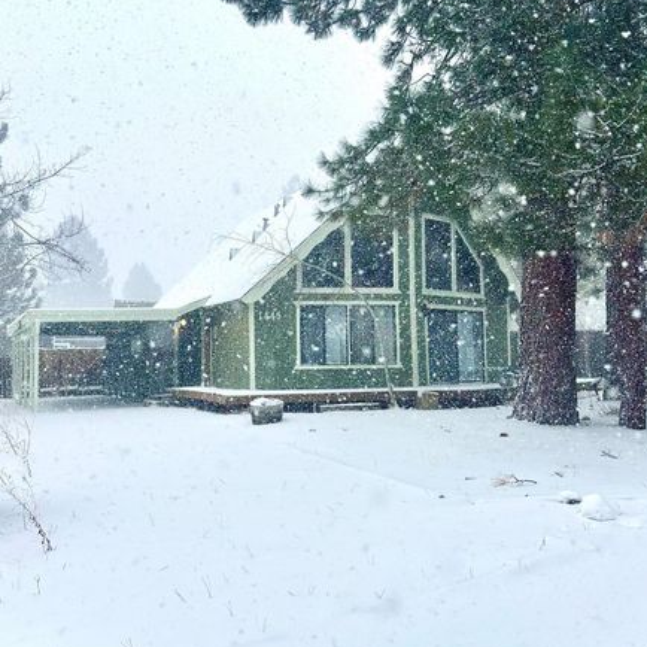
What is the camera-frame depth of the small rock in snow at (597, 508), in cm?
645.7
